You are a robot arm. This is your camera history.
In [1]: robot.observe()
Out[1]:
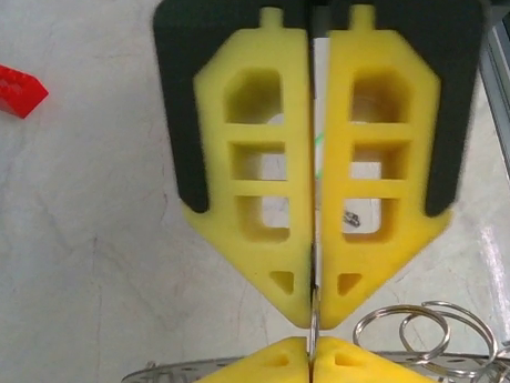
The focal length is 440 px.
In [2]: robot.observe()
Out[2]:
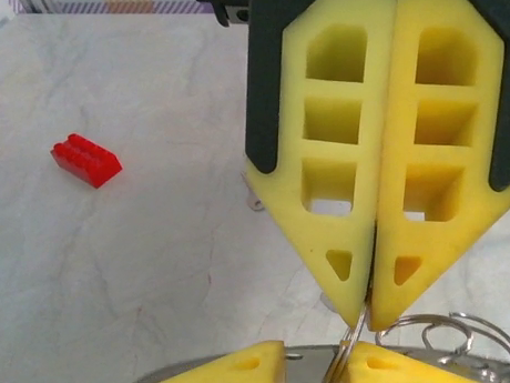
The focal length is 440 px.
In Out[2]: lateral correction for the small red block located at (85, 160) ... Left: 20.7 cm
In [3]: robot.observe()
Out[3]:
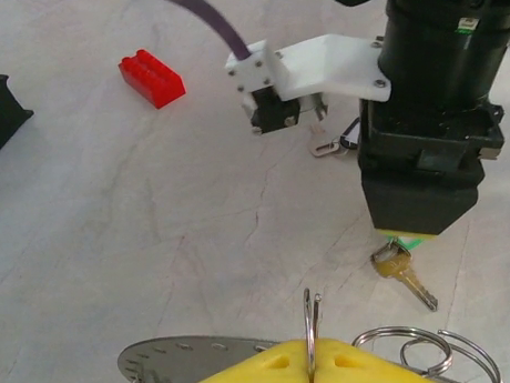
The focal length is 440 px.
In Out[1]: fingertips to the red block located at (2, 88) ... Left: 24.7 cm, up: 0.1 cm, forward: 28.4 cm
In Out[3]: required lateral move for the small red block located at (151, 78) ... Left
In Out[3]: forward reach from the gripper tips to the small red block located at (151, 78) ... 33.2 cm
